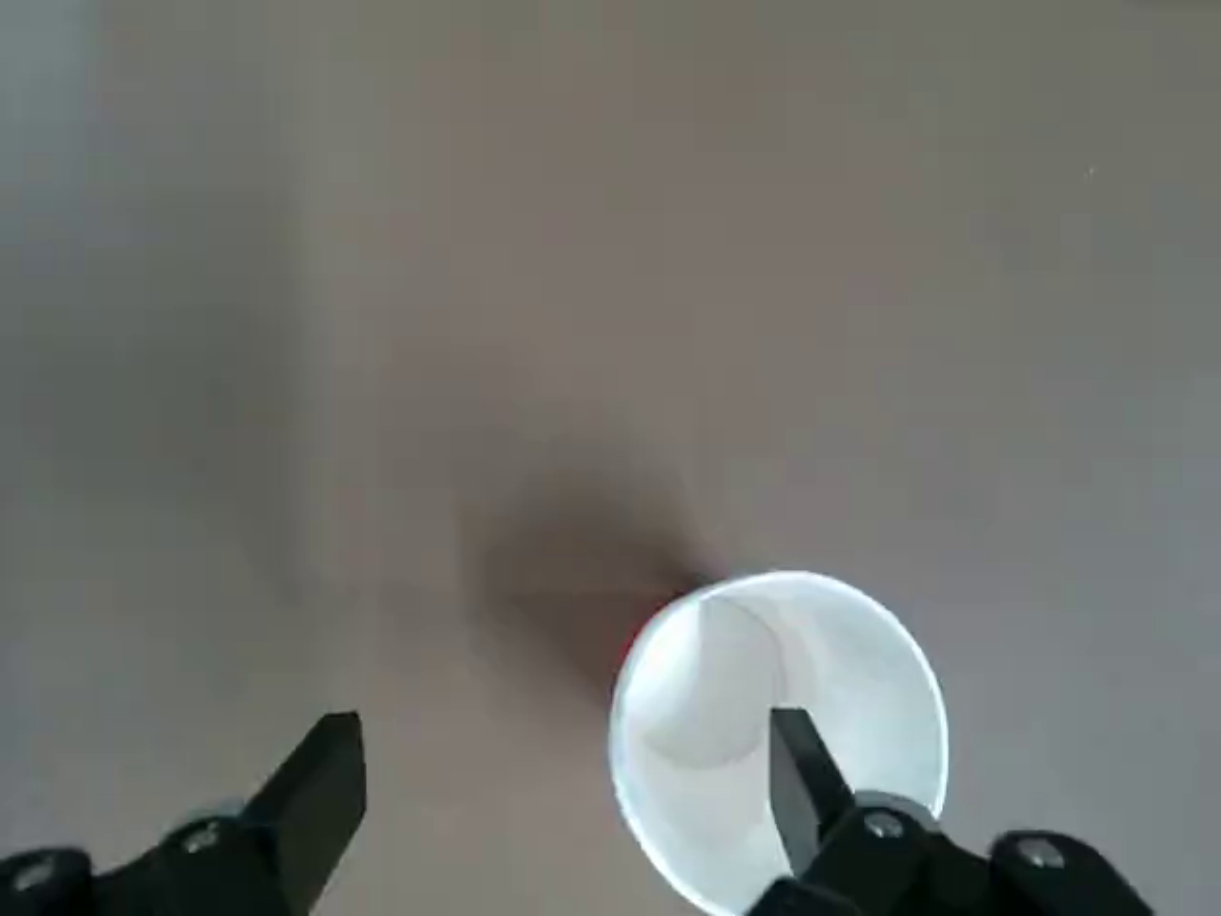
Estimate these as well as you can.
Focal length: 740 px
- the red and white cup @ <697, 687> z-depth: 230 millimetres
